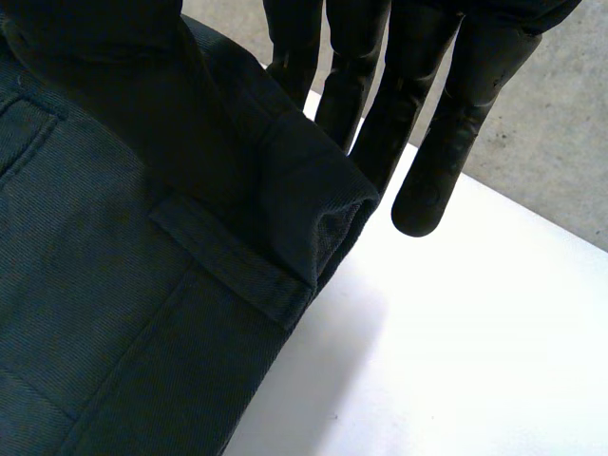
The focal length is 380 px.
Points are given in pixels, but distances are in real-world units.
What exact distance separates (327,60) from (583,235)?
1.648 ft

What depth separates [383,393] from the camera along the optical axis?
0.21m

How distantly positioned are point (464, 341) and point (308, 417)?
143mm

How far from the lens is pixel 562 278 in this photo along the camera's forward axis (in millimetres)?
413

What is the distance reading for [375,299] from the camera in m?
0.27

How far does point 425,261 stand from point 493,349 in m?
0.09

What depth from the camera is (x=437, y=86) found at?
59.2cm

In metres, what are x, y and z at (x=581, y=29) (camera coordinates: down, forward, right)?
(-0.253, 0.482, 0.365)

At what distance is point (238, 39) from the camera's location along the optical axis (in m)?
0.75

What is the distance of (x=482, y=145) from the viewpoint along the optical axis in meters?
0.59

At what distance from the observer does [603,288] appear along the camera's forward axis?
0.43 metres

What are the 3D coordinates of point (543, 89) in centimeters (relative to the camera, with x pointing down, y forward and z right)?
(-19.1, 52.4, 34.4)

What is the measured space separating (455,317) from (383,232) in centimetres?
10.2

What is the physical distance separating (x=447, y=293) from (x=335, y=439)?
0.17 meters

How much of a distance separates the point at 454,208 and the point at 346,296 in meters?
0.27

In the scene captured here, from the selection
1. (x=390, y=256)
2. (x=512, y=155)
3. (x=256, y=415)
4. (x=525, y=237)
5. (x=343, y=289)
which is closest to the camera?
(x=256, y=415)

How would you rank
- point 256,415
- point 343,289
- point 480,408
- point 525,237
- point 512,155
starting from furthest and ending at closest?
1. point 512,155
2. point 525,237
3. point 343,289
4. point 480,408
5. point 256,415

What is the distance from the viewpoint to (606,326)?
360mm

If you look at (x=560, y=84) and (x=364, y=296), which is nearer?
(x=364, y=296)

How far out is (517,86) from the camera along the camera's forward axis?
1.769 ft

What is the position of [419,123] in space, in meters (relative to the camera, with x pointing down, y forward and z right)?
(-0.171, 0.626, 0.199)

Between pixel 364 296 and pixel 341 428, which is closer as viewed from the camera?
pixel 341 428

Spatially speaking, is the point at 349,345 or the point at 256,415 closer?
the point at 256,415
